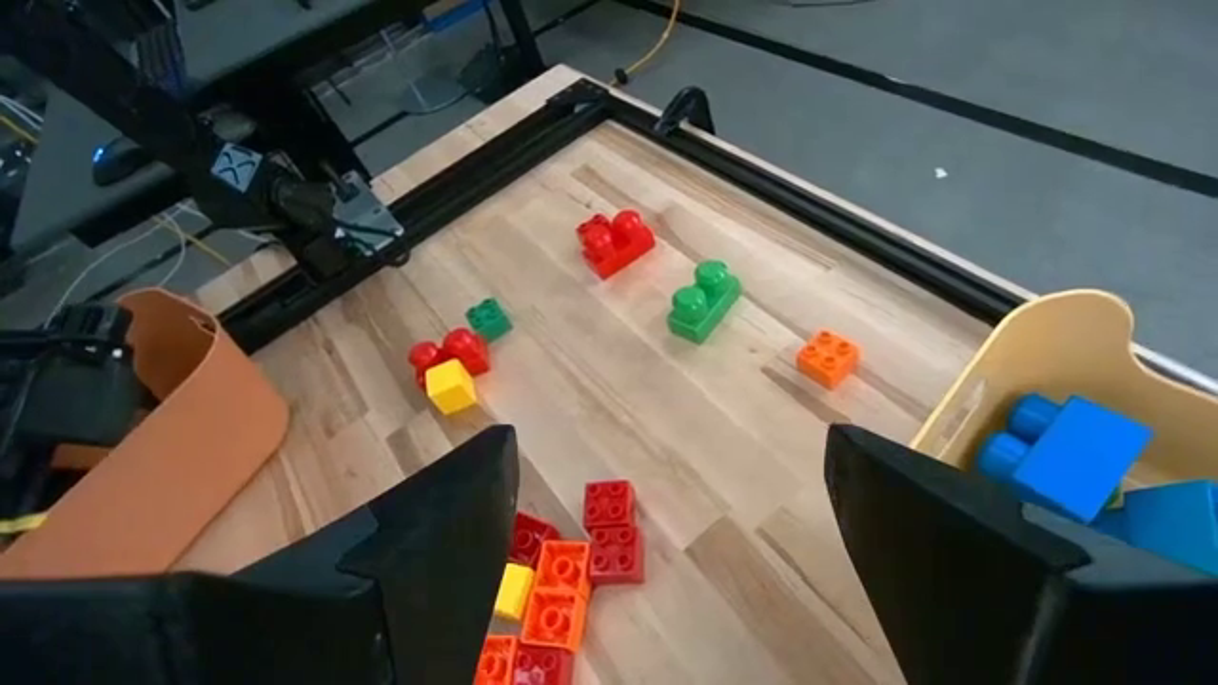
To bring the red block at (x=619, y=539) into the middle of the view after focusing on the blue block at (x=1169, y=510), should I tell the operator to pan right or left?
[a] left
[b] right
Answer: a
In which direction, left or right, would the blue block at (x=1169, y=510) travel across the frame if it were taken away from the middle?
[a] left
[b] right
Answer: b
